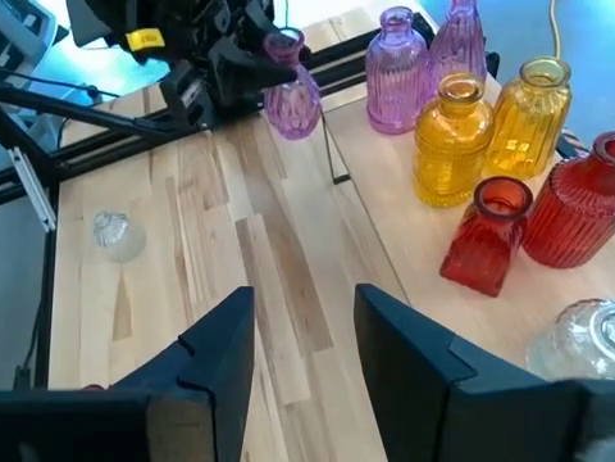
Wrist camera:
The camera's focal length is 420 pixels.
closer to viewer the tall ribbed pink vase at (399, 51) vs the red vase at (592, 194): red vase
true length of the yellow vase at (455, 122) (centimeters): 12.5
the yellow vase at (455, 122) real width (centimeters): 6.0
